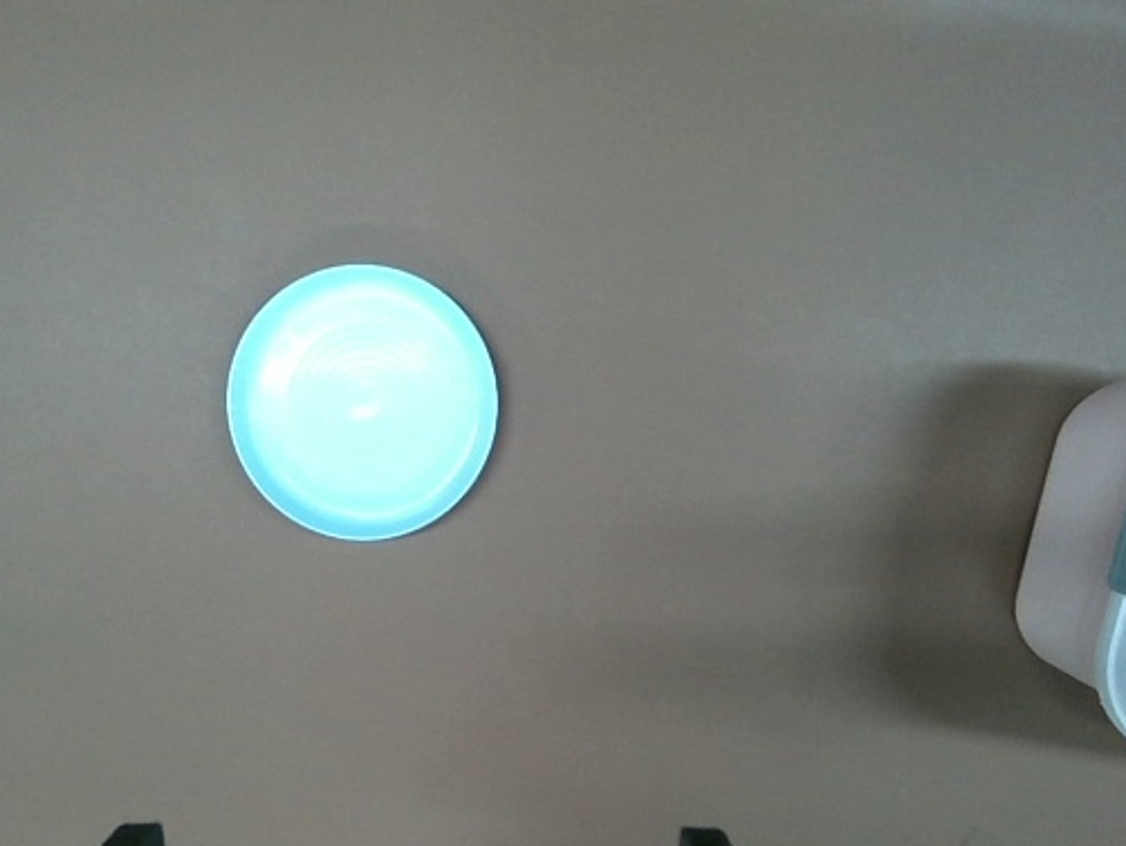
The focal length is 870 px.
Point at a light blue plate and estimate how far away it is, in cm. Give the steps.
Pixel: (362, 398)
Edge pixels: (362, 265), (362, 539)
Span in pixels = 539 − 265 = 274 px
Actual span ≈ 18.4 cm
Depth = focal length × actual span / span in pixels = 870 × 18.4 / 274 = 58.4 cm
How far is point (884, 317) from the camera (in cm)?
58.2
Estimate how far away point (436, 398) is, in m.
0.594
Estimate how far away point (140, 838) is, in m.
0.141
